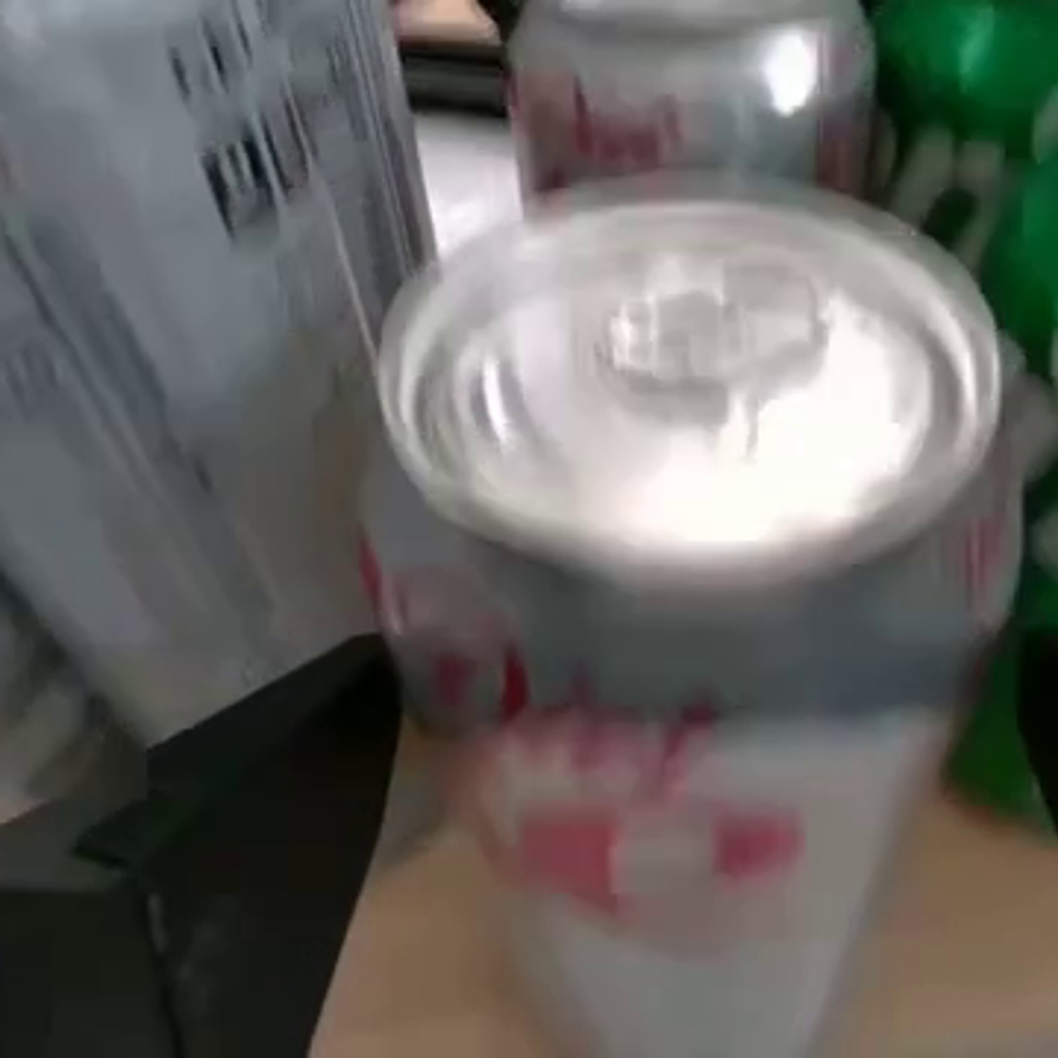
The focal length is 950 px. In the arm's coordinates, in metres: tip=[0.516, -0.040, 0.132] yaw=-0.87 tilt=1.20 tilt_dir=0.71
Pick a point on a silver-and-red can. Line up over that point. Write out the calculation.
Silver-and-red can: pixel (689, 559)
Where the gripper would land: (706, 690)
Error right in the image ≈ -0.004 m
Error up in the image ≈ -0.016 m, ignoring height (the point only appears above the landing spot because of the viewpoint)
Image right, in the arm's axes = (cos(yaw), sin(yaw)) = (cos(-0.87), sin(-0.87)) = (0.645, -0.764)
Image up, in the arm's axes = (-sin(yaw), cos(yaw)) = (0.764, 0.645)
Move = error right × image right + error up × image up = -0.004 × (0.645, -0.764) + (-0.016) × (0.764, 0.645) = (-0.015, -0.007) m
New position = tip + move = (0.516, -0.040) + (-0.015, -0.007) = (0.501, -0.047) m
Distance to move = √((-0.015)² + (-0.007)²) = 0.017 m
Lined up to begin with (within 0.02 m)? 0.017 < 0.02, so yes
